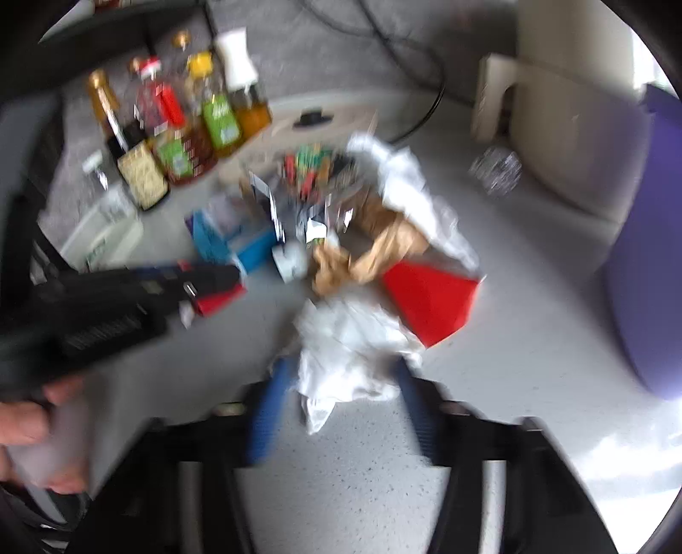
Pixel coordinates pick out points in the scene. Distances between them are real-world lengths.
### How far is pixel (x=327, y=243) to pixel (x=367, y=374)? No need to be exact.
3 in

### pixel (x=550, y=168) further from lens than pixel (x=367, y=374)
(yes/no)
yes

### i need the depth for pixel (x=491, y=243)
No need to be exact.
7 in

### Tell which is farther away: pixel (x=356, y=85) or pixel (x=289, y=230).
pixel (x=356, y=85)

